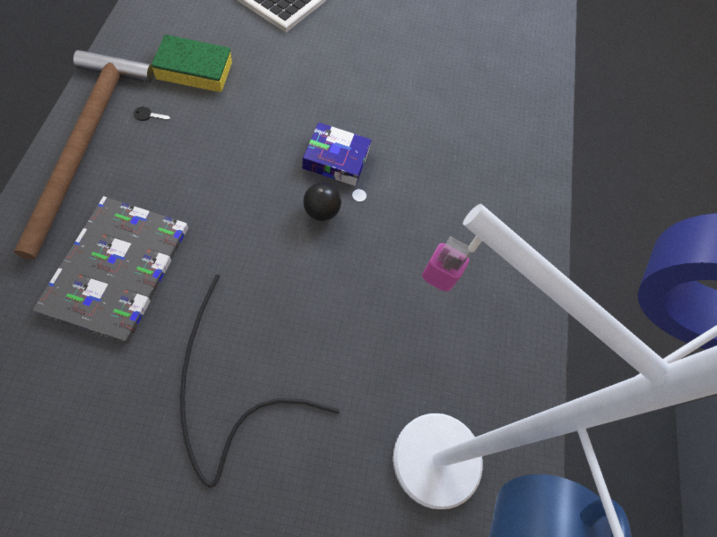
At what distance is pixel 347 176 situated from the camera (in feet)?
2.497

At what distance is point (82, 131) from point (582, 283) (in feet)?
5.022

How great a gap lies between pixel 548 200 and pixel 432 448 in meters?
0.428

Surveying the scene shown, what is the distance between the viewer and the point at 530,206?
0.800 meters

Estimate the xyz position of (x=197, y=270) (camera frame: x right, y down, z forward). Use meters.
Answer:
(-0.213, 0.003, 0.690)

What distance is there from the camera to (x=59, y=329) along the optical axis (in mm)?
636

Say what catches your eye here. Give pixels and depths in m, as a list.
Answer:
- sponge (192, 63): 0.797 m
- book (112, 269): 0.663 m
- plug (446, 264): 0.245 m
- ball (322, 201): 0.700 m

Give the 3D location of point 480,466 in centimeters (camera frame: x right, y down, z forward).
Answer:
(14.5, 23.5, 61.6)

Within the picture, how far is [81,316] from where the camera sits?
63.3cm

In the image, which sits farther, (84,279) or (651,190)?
(651,190)

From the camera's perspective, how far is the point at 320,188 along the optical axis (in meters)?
0.705

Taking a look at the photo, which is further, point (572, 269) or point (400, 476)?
point (572, 269)

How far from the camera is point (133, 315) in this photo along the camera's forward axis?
64.2cm

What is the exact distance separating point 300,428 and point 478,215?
476 millimetres

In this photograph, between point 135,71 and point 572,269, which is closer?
point 135,71

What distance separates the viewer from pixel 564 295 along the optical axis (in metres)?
0.224

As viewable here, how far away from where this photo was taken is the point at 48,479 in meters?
0.568

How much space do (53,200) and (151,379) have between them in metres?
0.275
